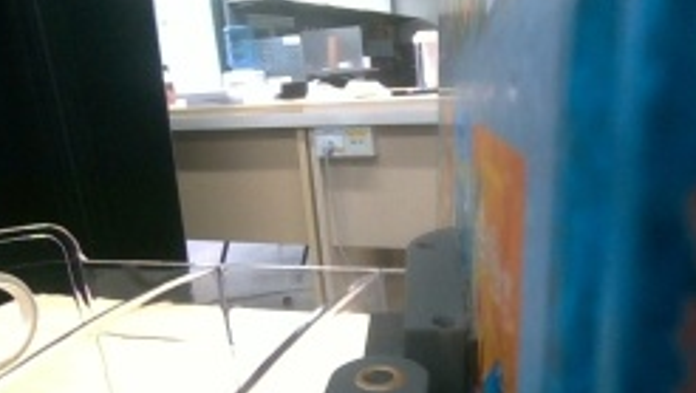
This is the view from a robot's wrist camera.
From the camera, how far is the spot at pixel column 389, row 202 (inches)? 62.7 in
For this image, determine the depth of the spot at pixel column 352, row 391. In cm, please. 8.0 cm
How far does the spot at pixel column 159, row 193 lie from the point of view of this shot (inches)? 58.6 in
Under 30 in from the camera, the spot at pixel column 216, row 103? no
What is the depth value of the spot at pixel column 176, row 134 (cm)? 180.5 cm
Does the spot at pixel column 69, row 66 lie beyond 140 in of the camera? no
